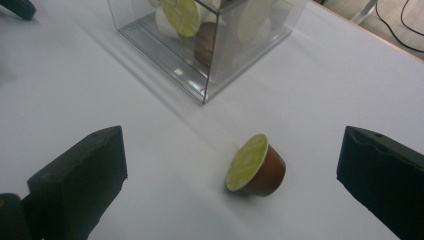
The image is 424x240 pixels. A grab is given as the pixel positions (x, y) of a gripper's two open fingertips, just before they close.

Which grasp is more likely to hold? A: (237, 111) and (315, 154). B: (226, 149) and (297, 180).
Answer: B

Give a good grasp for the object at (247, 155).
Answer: [[228, 155], [290, 187]]

